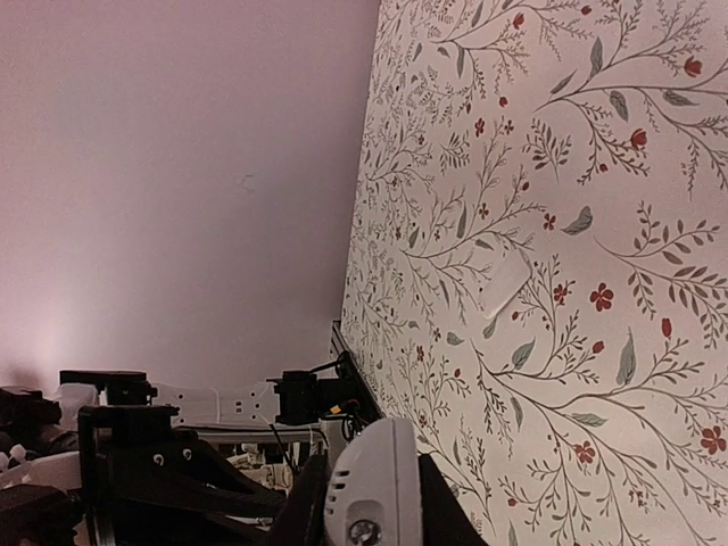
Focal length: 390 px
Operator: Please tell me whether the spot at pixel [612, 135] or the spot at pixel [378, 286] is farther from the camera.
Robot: the spot at pixel [378, 286]
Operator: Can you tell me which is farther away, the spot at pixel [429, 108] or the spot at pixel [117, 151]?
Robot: the spot at pixel [117, 151]
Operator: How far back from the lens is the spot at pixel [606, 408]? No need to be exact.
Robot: approximately 186 millimeters
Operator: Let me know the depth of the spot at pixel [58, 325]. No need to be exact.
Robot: approximately 659 millimeters
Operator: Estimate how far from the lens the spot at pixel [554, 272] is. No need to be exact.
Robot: approximately 239 millimeters
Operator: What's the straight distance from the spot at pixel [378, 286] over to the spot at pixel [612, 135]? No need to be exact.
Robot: approximately 420 millimeters
